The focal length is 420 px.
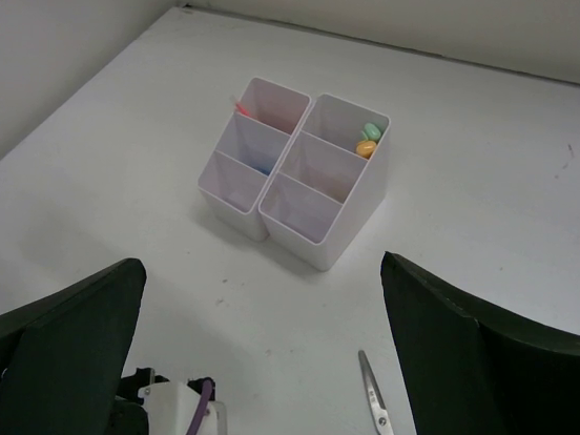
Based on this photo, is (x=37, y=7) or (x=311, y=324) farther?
(x=37, y=7)

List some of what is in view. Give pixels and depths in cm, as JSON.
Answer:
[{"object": "thin pink pen", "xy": [241, 110], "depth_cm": 52.1}]

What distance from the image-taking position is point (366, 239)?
1.708 feet

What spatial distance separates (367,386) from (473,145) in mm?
350

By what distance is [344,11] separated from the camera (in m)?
0.72

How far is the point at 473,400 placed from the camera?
0.267 ft

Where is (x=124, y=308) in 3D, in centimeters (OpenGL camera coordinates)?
(-5.2, -2.9, -12.9)

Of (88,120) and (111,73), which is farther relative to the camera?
(111,73)

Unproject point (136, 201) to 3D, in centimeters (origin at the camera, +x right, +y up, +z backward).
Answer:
(-23.3, 2.5, -62.0)

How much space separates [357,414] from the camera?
1.366 feet

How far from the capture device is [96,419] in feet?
0.36

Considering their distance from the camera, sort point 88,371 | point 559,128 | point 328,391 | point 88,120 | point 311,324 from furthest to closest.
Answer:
point 88,120, point 559,128, point 311,324, point 328,391, point 88,371

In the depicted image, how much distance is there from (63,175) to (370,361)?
1.851ft

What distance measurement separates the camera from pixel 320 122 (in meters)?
0.51

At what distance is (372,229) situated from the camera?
0.53 m

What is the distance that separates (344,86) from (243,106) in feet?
0.73

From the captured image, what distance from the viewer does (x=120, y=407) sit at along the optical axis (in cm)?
23.9

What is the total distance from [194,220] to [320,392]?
0.934 ft
